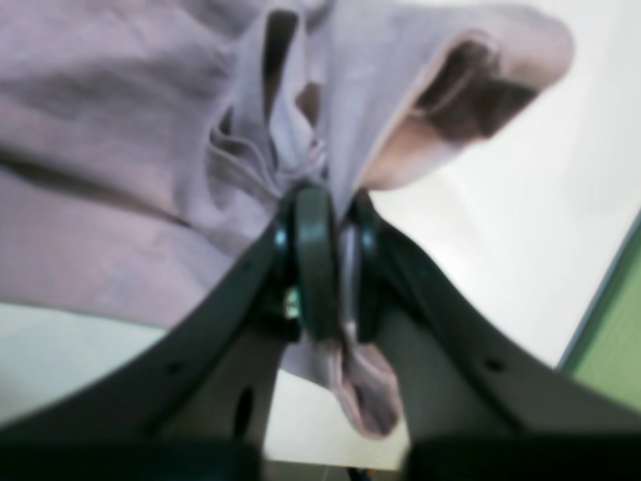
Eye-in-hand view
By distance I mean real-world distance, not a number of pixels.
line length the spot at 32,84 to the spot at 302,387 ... 7.2in
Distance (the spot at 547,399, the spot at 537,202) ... 7.7in
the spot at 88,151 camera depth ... 5.6in
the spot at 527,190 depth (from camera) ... 8.2in
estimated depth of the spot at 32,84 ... 5.2in
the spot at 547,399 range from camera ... 2.0in
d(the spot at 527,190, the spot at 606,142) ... 2.4in
